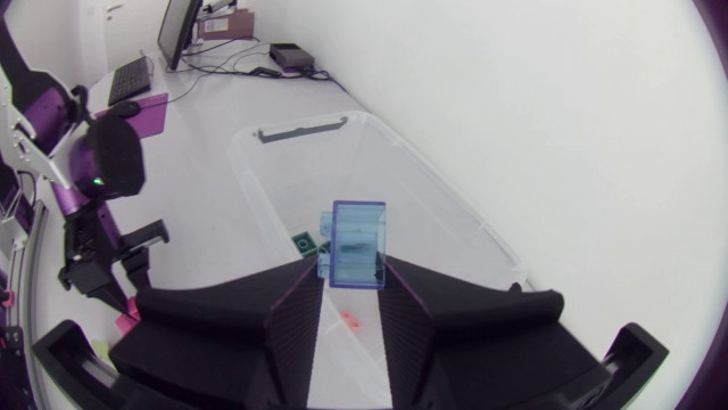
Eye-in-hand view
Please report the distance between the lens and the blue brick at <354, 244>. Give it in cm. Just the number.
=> 10.3
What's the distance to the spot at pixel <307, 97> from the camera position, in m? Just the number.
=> 0.669
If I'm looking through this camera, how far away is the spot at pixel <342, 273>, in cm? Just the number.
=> 9.9
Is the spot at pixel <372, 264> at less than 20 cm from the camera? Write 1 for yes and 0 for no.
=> 1
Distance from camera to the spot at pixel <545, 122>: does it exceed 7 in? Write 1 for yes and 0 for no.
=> 1
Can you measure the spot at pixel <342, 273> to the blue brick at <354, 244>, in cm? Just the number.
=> 1.3
